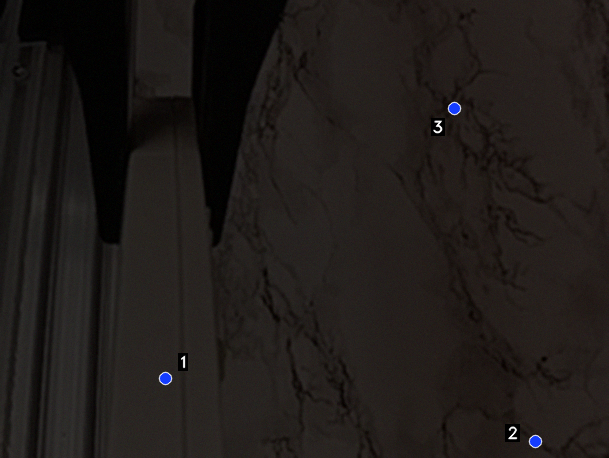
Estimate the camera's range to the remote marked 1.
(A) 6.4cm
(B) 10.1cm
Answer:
B
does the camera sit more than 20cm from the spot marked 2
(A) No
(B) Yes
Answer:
B
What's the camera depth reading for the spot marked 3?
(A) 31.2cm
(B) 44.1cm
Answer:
B
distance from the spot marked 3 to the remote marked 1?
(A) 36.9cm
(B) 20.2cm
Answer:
A
